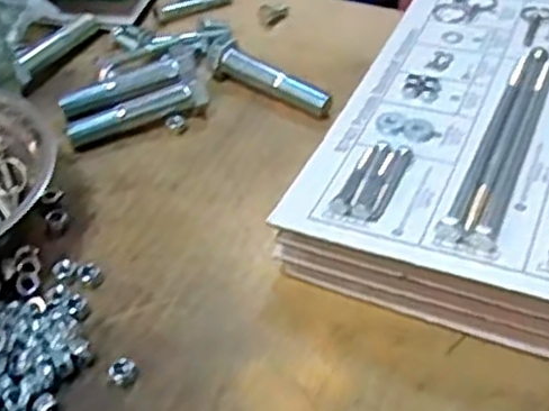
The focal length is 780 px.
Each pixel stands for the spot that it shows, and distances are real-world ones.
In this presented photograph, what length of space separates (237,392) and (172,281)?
0.344 feet

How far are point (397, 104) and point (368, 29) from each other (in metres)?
0.217

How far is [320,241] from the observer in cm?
51.6

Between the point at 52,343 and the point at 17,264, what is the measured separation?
3.28 inches

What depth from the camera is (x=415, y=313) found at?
0.526 metres

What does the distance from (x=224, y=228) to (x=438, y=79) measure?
218mm

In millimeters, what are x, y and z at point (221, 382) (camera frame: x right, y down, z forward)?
(-34, 113, 495)

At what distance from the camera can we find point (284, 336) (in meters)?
0.522

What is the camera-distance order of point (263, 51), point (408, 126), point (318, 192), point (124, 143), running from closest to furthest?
point (318, 192) → point (408, 126) → point (124, 143) → point (263, 51)

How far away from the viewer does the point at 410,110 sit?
0.621m

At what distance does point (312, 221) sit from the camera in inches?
20.74

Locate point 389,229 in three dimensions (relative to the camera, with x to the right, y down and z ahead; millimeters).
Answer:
(76, 16, 517)

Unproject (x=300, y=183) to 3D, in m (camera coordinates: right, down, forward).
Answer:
(0.019, -0.016, 0.557)

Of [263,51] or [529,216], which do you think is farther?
[263,51]

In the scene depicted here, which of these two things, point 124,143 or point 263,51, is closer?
point 124,143

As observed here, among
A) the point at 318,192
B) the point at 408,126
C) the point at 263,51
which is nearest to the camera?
the point at 318,192

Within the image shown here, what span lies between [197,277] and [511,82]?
295 mm

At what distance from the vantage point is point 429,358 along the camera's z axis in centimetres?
51.9

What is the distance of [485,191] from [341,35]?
13.01 inches

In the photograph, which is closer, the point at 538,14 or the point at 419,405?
the point at 419,405

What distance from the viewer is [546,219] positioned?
51.6 centimetres

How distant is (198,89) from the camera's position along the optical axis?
0.687 meters

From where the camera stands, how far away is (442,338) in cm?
52.2
